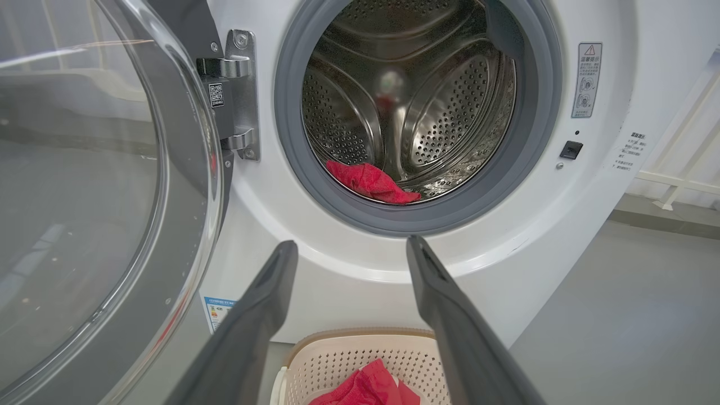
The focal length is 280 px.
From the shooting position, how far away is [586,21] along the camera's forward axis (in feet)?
0.849

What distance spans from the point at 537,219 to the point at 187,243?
40.4cm

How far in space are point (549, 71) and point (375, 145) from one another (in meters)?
0.403

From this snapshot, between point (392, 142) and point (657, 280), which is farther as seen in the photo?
point (657, 280)

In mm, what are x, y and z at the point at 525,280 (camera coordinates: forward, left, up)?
(410, -251, -127)

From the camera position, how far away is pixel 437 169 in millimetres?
644

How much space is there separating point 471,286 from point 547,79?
29.2 centimetres

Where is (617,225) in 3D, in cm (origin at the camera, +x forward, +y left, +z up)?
(113.3, -110.1, -12.4)

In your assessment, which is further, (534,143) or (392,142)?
(392,142)

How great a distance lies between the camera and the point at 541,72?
28.4cm

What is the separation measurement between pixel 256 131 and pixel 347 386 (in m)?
0.386

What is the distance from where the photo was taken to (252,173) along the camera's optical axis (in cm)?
34.0

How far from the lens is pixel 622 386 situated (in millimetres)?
524

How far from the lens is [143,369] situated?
0.570 ft

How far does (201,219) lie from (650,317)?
1.083m

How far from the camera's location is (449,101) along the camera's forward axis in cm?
60.3

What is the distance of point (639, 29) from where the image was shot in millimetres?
247

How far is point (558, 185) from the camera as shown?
349 mm

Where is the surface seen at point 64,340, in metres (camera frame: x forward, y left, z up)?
(0.174, 0.198, -0.097)

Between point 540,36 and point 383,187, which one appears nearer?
point 540,36

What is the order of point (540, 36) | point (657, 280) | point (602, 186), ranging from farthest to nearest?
point (657, 280), point (602, 186), point (540, 36)

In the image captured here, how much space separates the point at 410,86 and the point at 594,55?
34.8 cm

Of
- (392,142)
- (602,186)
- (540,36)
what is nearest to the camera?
(540,36)
